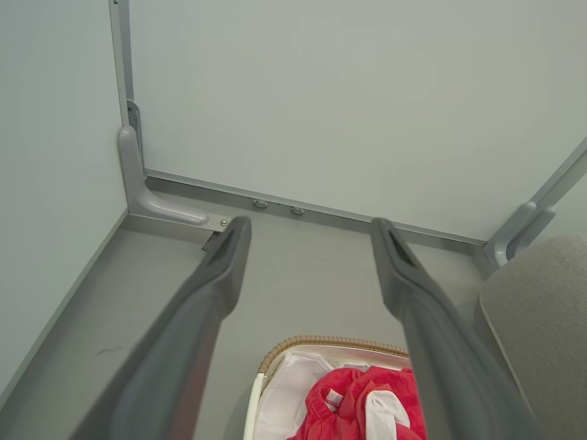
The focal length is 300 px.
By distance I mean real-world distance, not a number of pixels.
Q1. The spot at (194, 72) is how far from the spot at (154, 43)? Round it.
A1. 3 inches.

Q2. How far from the camera would you say the spot at (366, 186) is? Round it.
A2. 28 inches.

Q3. Depth to the spot at (154, 43), please. Round it.
A3. 20 inches.

